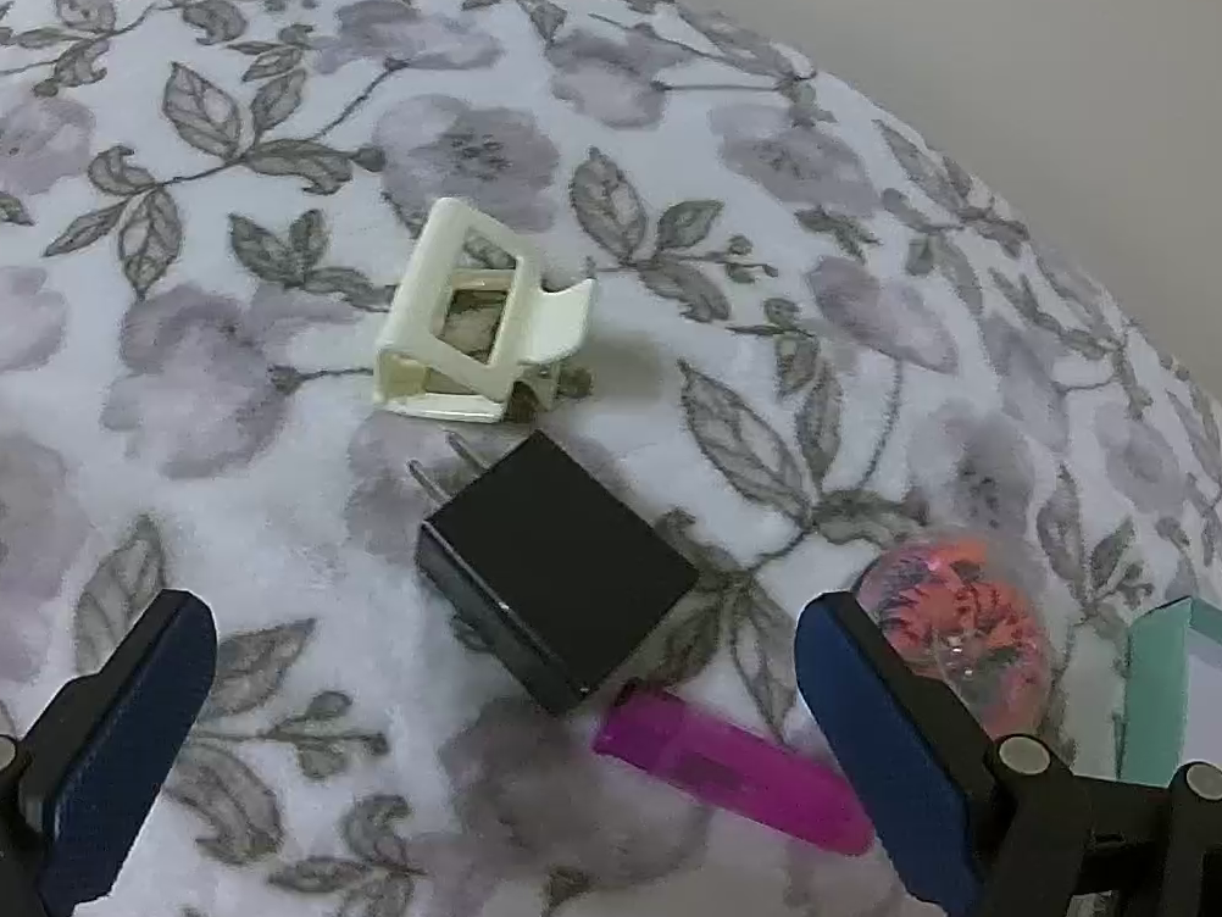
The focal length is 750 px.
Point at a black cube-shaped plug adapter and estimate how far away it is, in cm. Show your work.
Pixel: (556, 588)
Opposite edges: (468, 484), (634, 653)
Apparent size = √((634 − 468)² + (653 − 484)²) = 237 px
Real size ≈ 5.0 cm
Distance from the camera = focal length × real size ÷ apparent size = 750 × 5.0 ÷ 237 = 15.8 cm
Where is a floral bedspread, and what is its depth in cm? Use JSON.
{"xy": [17, 310], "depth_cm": 18.5}
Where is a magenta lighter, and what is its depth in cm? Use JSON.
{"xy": [731, 781], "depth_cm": 15.3}
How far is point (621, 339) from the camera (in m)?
0.22
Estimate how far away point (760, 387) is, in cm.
21.7
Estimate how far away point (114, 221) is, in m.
0.21
